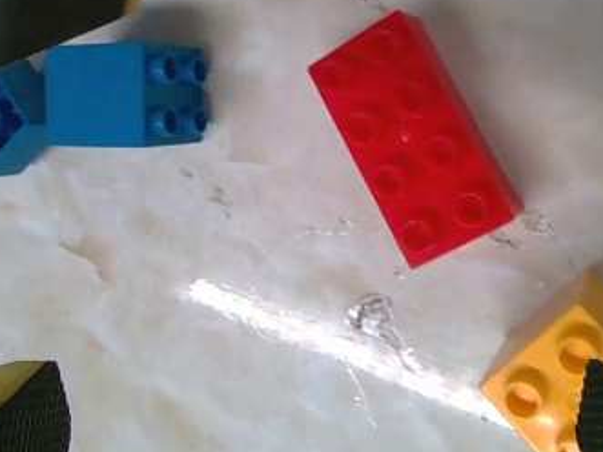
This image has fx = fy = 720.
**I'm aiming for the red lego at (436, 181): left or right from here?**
Hmm, right.

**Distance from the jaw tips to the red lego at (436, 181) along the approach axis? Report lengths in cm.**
That'd be 9.5 cm.

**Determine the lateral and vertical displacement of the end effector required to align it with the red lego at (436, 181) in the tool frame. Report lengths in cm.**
It's 3.0 cm right and 2.3 cm down.

